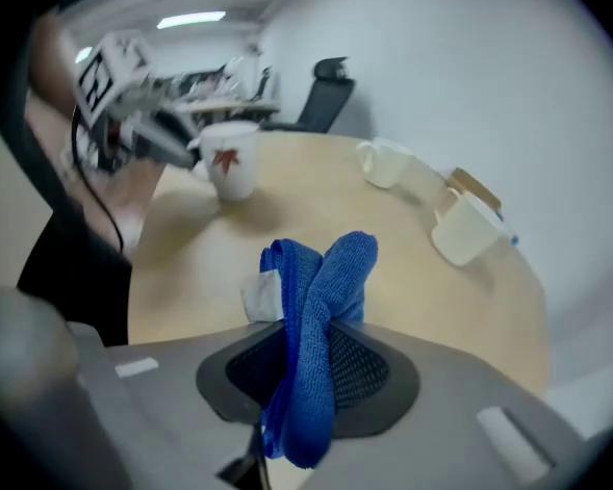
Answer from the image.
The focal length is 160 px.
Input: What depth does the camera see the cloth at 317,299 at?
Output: 9.8 cm.
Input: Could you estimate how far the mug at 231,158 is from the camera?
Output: 16.6 cm.
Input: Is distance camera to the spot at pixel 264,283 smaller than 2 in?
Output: No.
